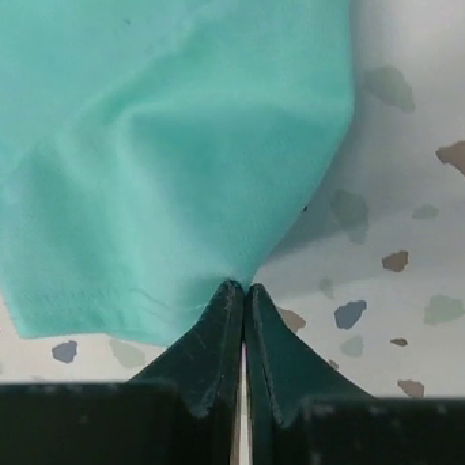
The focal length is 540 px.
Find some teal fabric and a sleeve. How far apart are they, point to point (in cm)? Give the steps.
Teal fabric: at (112, 76), depth ≈ 20.2 cm
Sleeve: at (161, 195), depth ≈ 19.0 cm
Offset in the image plane ≈ 5.0 cm
Depth offset = 20.2 - 19.0 = 1.2 cm
Straight-line distance = sqrt(offset in the image plane^2 + depth offset^2) = sqrt(5.0^2 + 1.2^2) = 5.1 cm
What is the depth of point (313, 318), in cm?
21.6
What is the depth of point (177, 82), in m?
0.19
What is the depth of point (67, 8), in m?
0.20
